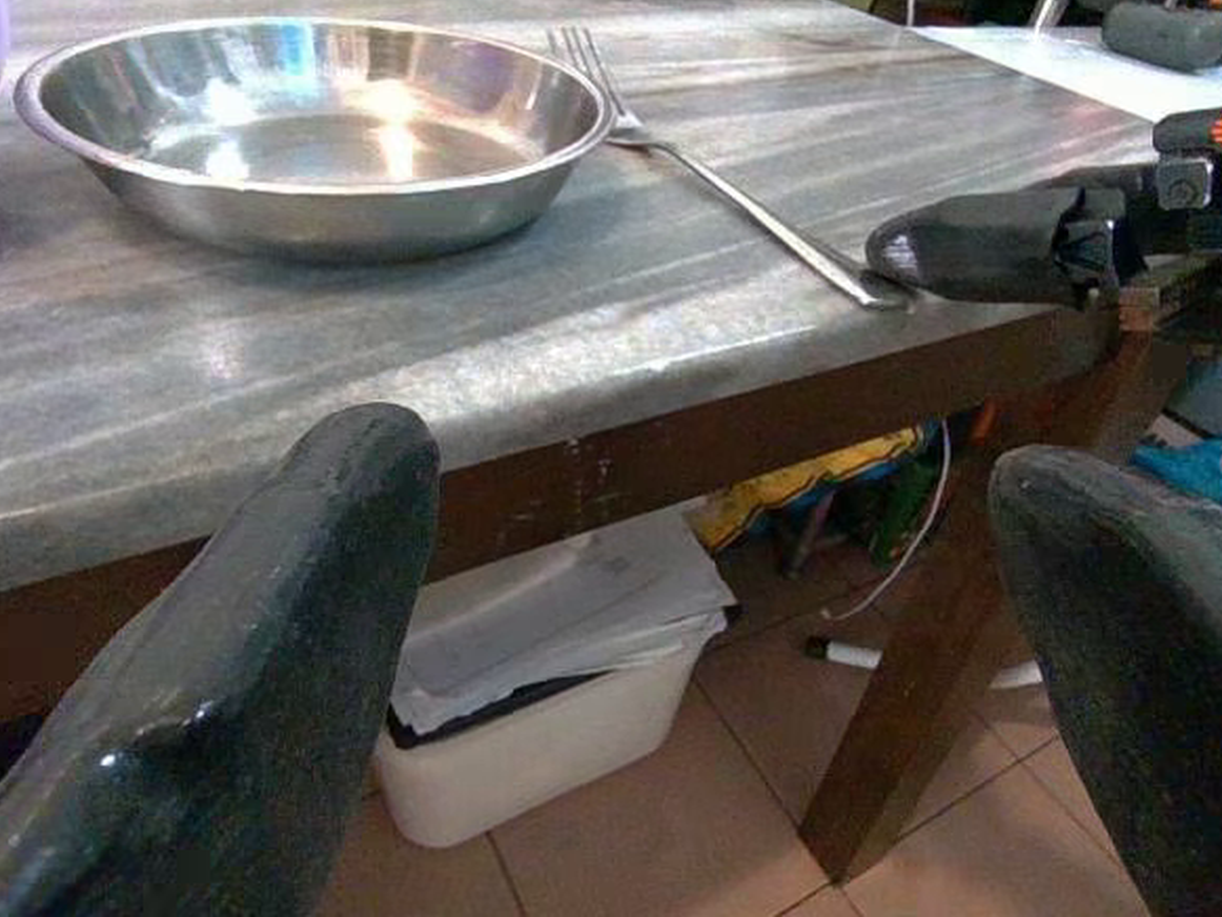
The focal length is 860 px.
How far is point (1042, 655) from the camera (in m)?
0.09
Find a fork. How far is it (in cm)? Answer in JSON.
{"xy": [575, 45], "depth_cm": 43.1}
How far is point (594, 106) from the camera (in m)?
0.27
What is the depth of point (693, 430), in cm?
21.8
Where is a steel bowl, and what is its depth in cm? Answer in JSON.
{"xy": [322, 139], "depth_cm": 27.2}
